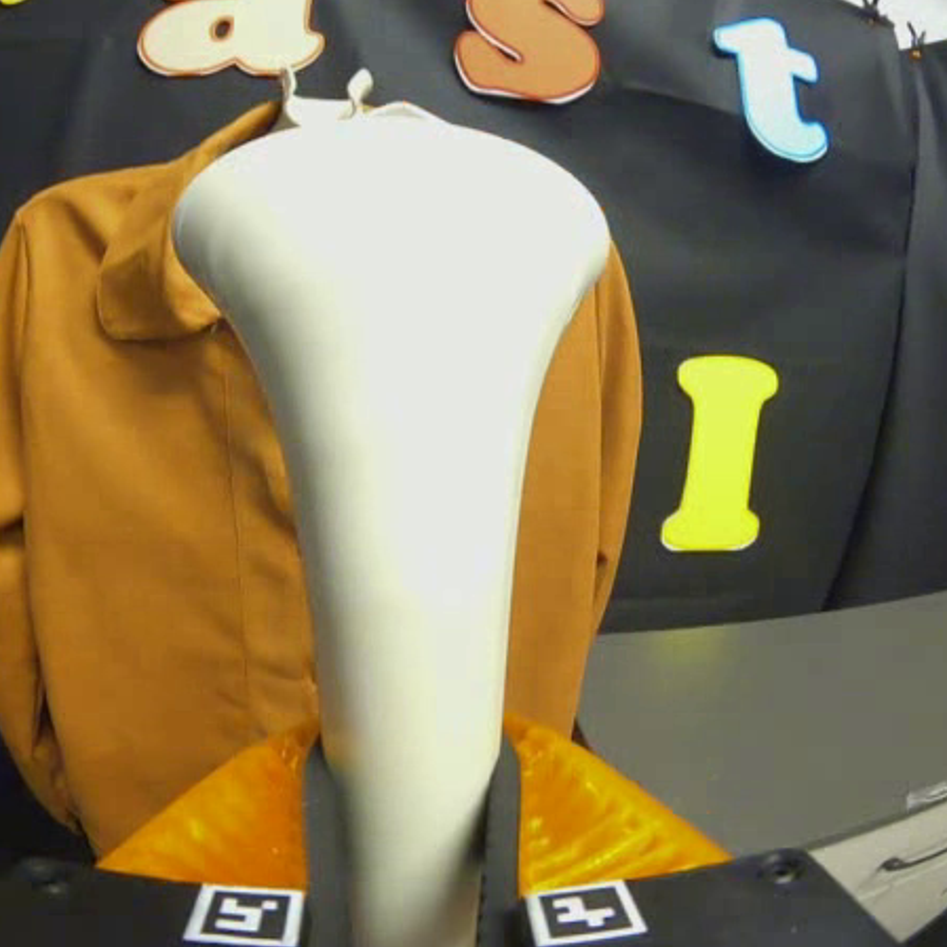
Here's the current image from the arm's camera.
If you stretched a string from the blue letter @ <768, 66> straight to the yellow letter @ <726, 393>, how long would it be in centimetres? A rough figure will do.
58 cm

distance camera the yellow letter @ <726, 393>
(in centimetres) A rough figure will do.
90 cm

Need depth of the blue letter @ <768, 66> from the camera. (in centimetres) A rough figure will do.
81 cm

